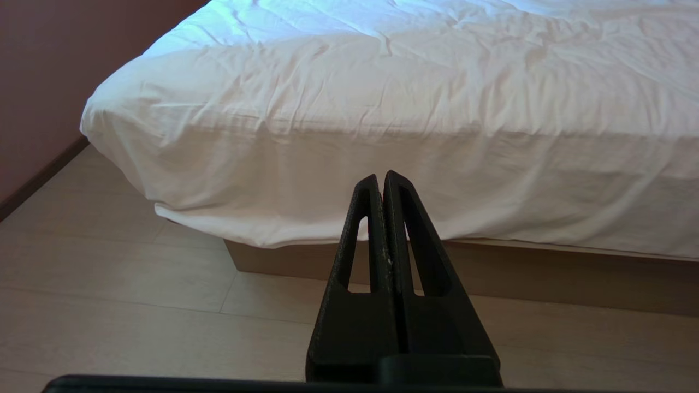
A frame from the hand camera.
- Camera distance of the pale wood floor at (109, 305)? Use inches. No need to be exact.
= 39
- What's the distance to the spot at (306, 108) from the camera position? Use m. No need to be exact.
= 0.58
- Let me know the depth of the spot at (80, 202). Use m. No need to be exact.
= 1.26
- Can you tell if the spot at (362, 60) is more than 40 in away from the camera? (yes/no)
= No
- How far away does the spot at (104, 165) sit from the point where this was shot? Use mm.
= 1394
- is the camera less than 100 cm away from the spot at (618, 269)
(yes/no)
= Yes
